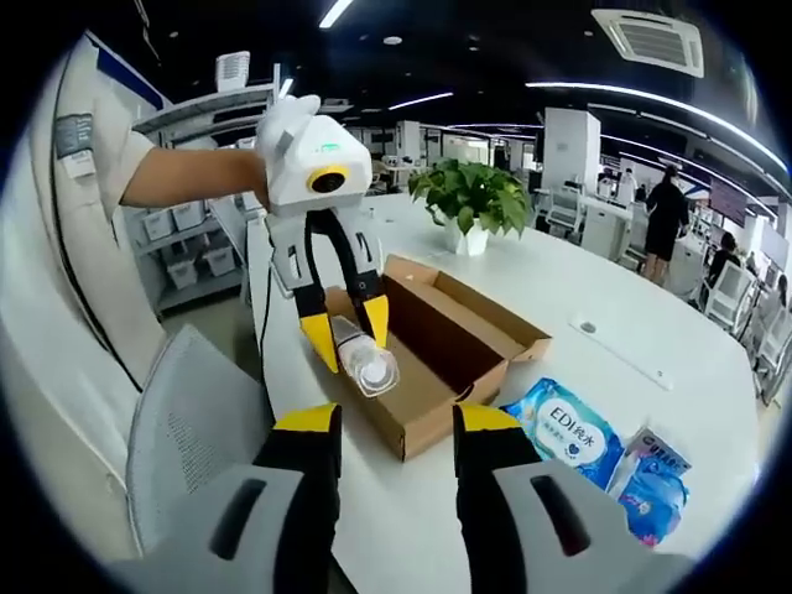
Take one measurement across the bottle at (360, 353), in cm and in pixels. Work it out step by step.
Real size ≈ 2.7 cm
Edges: (343, 367), (374, 342)
Apparent size = √((374 - 343)² + (367 - 342)²) = 40 px
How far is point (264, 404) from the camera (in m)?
0.333
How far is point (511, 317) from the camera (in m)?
0.444
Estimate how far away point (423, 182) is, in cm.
72.2
